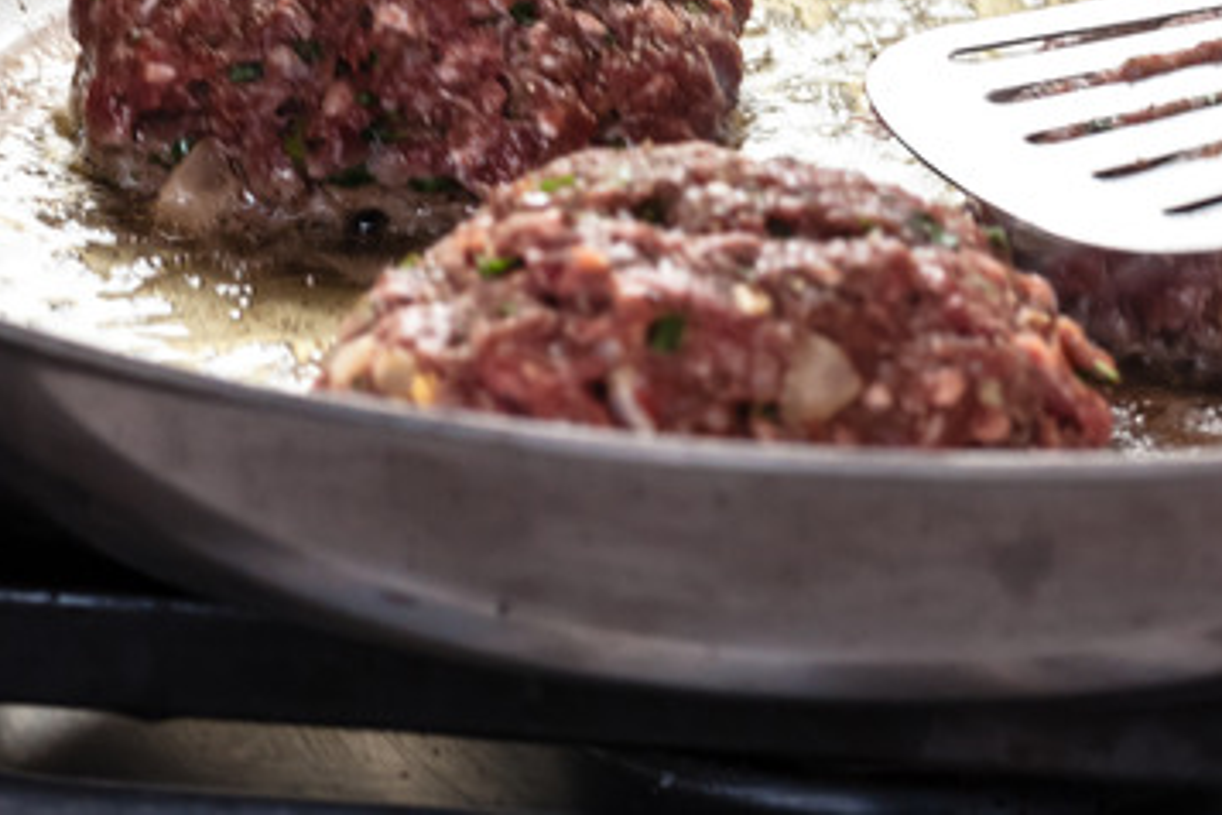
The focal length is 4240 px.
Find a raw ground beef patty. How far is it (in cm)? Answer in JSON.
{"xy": [727, 309], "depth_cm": 48.5}
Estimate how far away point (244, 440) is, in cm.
44.1
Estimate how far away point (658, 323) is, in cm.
48.3
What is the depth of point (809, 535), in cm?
43.8
